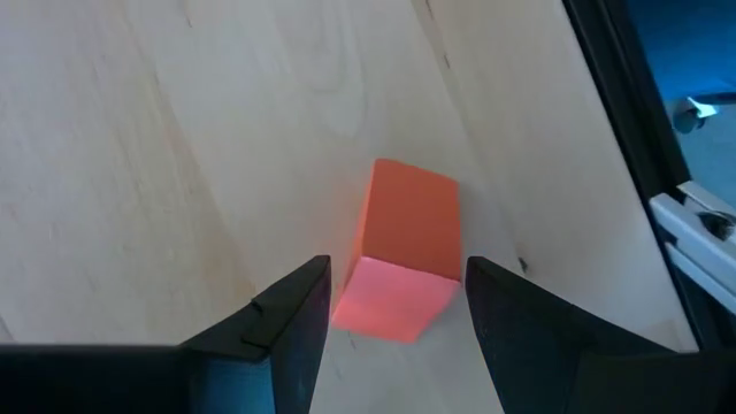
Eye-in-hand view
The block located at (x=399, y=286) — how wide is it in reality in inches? 1.2 in
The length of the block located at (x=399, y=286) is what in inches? 2.3 in
